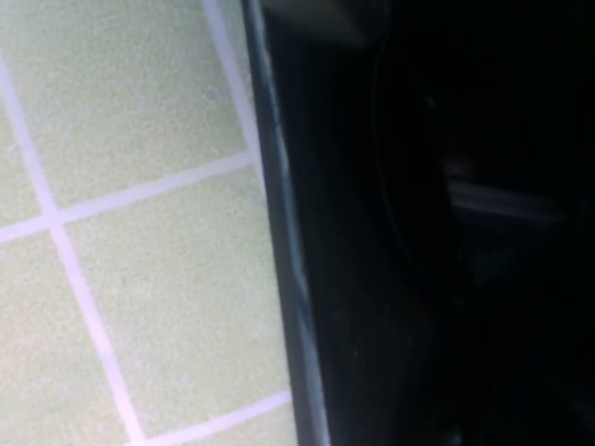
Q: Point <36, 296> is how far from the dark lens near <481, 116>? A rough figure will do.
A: 9 centimetres
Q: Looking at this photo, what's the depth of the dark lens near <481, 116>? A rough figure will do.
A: 12 centimetres
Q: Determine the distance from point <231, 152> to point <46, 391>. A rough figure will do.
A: 6 centimetres
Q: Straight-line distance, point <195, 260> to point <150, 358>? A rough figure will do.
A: 2 centimetres
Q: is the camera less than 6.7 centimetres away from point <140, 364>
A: no
